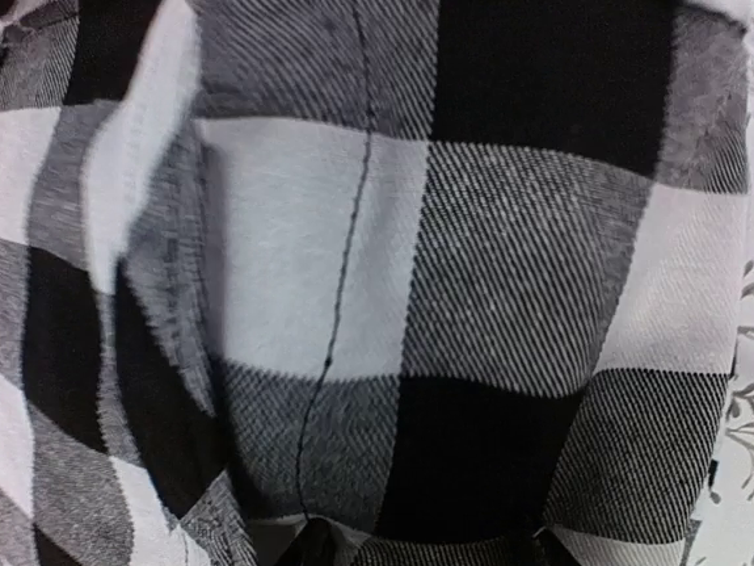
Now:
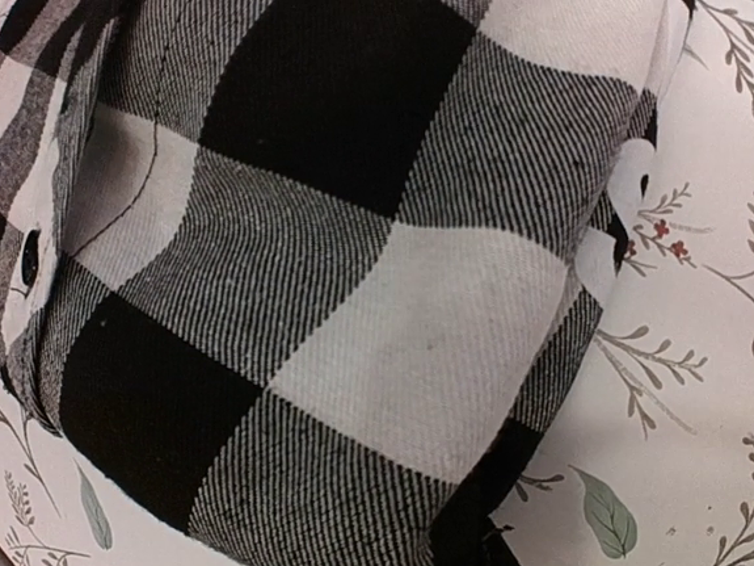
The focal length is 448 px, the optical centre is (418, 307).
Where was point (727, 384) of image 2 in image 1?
out of view
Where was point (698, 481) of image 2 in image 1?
out of view
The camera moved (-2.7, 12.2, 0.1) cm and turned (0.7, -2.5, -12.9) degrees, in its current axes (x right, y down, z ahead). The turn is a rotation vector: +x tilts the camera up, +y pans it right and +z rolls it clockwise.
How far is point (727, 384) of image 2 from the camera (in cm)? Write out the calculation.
In image 1: out of view, so can't triangulate
Depth by eye ≈ 8.8 cm
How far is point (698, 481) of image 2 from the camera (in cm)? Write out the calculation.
In image 1: out of view, so can't triangulate
Depth by eye ≈ 8.8 cm
